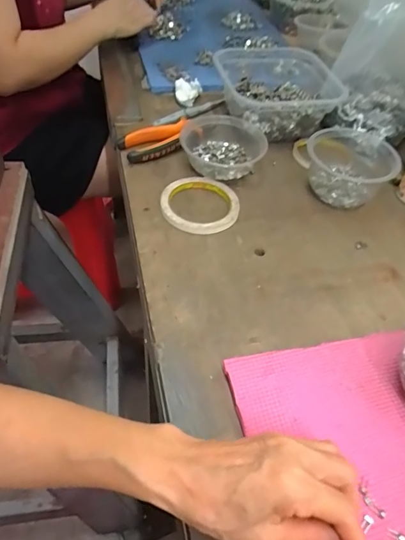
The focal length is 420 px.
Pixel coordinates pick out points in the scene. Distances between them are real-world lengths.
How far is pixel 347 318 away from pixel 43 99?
27.61 inches

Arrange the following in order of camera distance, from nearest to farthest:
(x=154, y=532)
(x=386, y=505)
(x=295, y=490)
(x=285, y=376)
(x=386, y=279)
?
(x=295, y=490)
(x=386, y=505)
(x=285, y=376)
(x=386, y=279)
(x=154, y=532)

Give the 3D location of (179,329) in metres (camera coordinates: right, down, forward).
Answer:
(-0.022, 0.058, 0.411)

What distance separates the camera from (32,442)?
0.292m

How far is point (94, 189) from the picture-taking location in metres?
0.865

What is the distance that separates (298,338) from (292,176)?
26.1 centimetres

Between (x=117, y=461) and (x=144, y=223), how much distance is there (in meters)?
0.289

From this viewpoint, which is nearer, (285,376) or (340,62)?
(285,376)

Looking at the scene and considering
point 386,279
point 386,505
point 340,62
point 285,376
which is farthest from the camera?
point 340,62

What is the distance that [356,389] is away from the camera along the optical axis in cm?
37.8

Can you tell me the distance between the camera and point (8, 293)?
1.637 ft

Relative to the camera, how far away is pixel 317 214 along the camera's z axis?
550 millimetres

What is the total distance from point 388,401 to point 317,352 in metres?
0.072

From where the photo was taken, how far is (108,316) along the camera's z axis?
0.921 m

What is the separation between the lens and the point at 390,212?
55.5cm

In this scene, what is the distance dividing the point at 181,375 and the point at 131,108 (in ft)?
1.466

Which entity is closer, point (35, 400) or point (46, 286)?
point (35, 400)

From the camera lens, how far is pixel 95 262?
4.878 feet

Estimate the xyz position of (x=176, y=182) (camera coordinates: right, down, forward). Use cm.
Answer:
(-3.4, -11.4, 54.8)

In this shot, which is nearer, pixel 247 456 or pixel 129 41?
pixel 247 456

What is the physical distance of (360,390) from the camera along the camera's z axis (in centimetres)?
37.8

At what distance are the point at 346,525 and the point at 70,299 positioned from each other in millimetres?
688

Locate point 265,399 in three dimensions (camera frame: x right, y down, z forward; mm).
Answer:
(54, 112, 364)
